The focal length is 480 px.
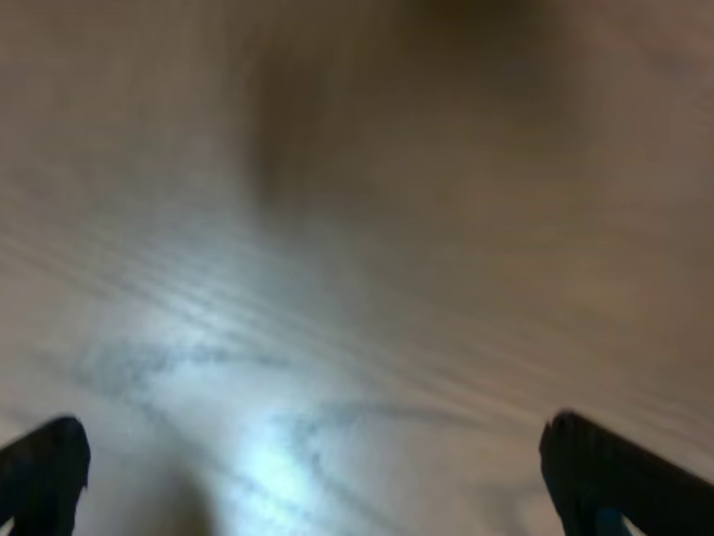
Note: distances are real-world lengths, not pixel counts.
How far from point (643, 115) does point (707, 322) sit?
11.1 cm

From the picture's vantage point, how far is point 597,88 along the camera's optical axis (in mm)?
232

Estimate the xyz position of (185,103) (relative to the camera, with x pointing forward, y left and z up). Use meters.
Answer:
(0.207, 0.076, 0.072)

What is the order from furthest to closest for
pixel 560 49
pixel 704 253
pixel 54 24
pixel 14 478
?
1. pixel 704 253
2. pixel 560 49
3. pixel 54 24
4. pixel 14 478

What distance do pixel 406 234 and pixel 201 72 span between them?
0.385ft

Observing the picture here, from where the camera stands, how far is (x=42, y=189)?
0.668ft

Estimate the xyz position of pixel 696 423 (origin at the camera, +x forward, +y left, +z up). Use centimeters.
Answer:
(26.9, -17.8, -8.2)

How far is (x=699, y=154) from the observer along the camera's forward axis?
0.244 metres

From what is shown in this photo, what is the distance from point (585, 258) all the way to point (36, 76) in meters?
0.265

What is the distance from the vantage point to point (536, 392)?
0.253 meters

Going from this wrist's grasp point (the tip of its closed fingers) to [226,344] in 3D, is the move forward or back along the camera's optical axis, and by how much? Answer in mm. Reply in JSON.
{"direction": "forward", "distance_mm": 131}

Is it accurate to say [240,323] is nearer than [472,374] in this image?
Yes

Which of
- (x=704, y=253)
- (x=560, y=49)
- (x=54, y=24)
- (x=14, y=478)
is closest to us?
(x=14, y=478)

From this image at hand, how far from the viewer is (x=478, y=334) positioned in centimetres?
24.3

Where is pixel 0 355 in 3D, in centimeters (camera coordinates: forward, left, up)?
(21.2, 16.7, -4.1)

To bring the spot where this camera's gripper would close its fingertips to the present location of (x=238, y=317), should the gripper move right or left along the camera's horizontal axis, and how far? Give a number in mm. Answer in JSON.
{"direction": "left", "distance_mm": 47}

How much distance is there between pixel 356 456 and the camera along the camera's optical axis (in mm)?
244

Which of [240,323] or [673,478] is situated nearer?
[673,478]

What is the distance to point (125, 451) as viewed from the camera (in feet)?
0.744

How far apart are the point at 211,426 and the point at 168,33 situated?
18.2 centimetres

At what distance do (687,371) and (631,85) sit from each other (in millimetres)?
148

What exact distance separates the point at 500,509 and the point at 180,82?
26.4cm

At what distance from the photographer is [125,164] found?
0.207 metres

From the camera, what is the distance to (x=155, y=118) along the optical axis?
8.11 inches

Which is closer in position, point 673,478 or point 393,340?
point 673,478

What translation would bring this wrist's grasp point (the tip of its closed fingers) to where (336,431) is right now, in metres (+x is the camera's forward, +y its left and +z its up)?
(0.146, 0.001, -0.047)

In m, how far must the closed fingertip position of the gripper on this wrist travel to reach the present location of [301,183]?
0.145
